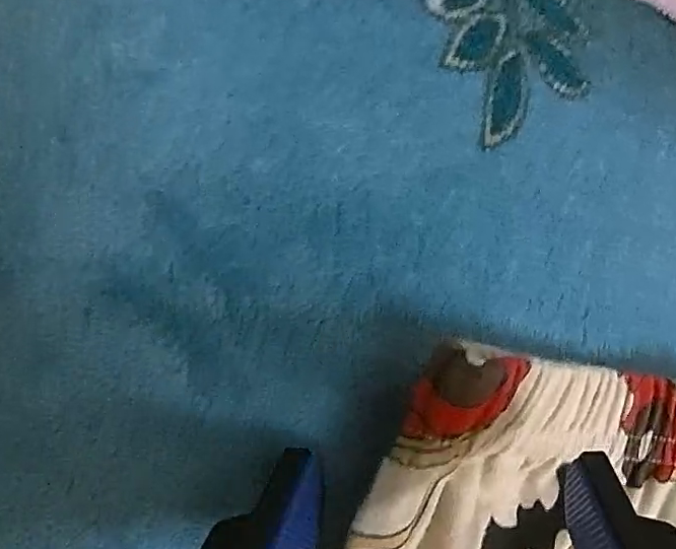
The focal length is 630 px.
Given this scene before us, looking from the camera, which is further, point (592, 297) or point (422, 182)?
point (592, 297)

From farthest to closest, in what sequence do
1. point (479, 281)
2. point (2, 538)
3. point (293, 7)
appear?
1. point (479, 281)
2. point (293, 7)
3. point (2, 538)

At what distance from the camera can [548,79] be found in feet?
0.491

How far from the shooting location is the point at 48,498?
0.097 m

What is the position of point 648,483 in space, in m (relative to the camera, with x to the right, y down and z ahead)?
(0.086, 0.060, 0.154)

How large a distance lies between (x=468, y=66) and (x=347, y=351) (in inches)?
2.80

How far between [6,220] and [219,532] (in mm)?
61

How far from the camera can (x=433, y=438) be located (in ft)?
0.375

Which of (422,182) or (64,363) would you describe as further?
(422,182)

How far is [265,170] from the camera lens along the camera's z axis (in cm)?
11.6

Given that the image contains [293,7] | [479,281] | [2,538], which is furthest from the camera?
[479,281]

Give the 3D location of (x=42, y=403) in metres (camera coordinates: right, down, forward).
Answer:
(-0.051, 0.021, 0.097)

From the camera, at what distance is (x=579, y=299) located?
0.155 meters

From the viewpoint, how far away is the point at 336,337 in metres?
0.123

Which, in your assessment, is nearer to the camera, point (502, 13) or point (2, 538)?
point (2, 538)

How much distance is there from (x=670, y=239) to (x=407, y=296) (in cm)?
10.2

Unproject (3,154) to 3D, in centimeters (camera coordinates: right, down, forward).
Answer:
(-5.7, -2.0, 9.4)

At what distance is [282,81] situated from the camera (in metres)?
0.117

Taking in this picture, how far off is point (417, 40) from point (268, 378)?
79 millimetres

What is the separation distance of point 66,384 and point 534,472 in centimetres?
10.7

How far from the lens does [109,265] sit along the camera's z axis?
103mm

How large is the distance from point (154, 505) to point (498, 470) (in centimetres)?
7.6

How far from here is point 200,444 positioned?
11.0 cm
